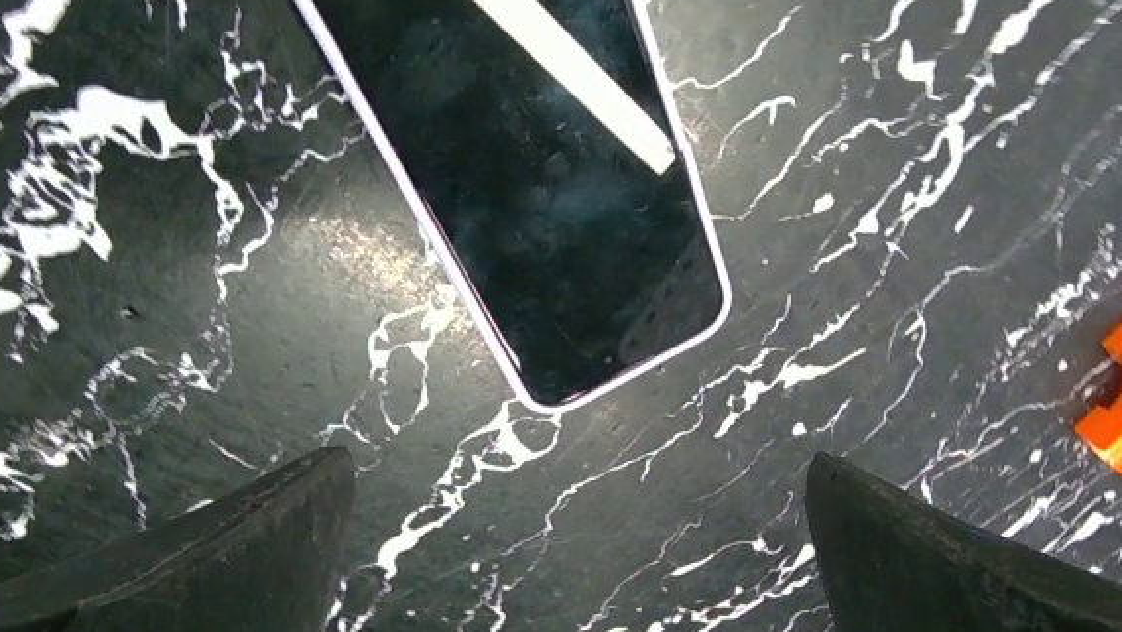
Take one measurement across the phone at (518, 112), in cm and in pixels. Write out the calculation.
Actual size ≈ 7.5 cm
Edges: (393, 176), (654, 45)
Apparent size = sqrt((654 - 393)^2 + (176 - 45)^2) = 292 px
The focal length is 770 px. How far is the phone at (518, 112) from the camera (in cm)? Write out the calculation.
Distance from the camera = focal length * actual size / apparent size = 770 * 7.5 / 292 = 19.8 cm
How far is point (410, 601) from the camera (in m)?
0.283
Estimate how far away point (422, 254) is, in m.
0.219
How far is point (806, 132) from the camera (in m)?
0.235
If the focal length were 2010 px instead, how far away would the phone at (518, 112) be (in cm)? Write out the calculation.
Distance from the camera = focal length * actual size / apparent size = 2010 * 7.5 / 292 = 51.6 cm
